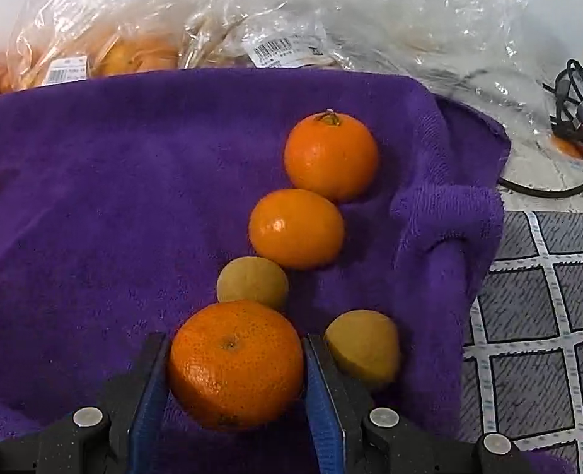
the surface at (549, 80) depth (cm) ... 26.7
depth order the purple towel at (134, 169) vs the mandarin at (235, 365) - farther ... purple towel
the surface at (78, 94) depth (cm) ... 21.9
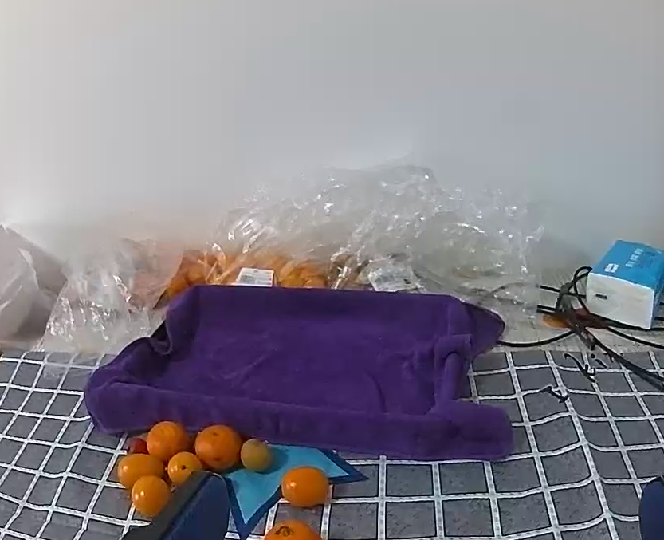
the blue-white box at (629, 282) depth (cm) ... 49.8
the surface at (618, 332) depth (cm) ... 50.4
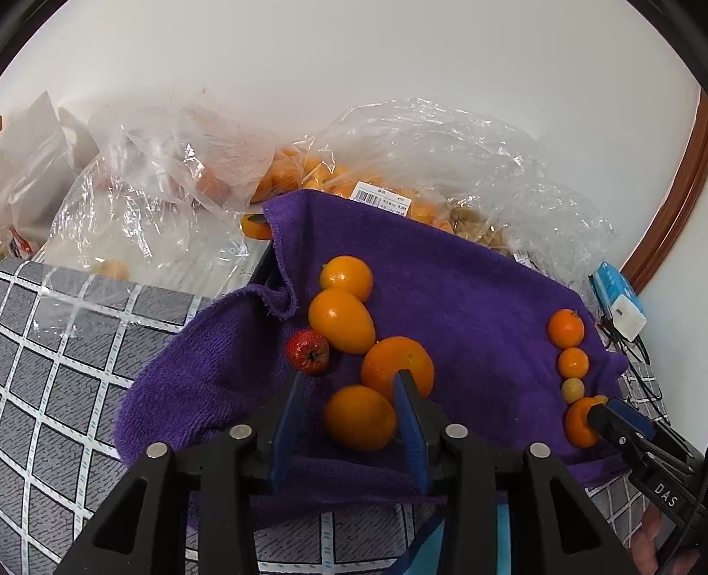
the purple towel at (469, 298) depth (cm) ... 24.0
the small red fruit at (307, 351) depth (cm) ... 13.7
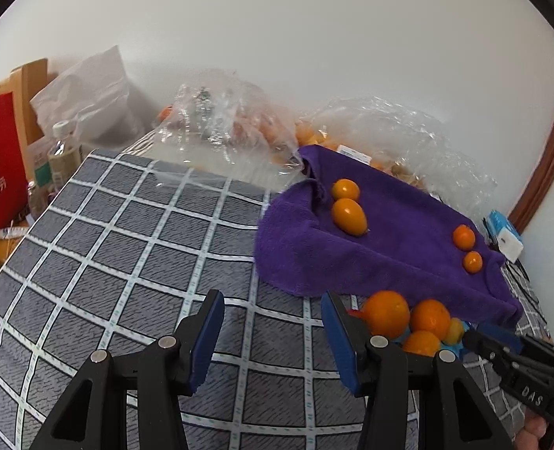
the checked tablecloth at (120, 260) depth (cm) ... 14.8
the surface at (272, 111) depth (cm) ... 34.1
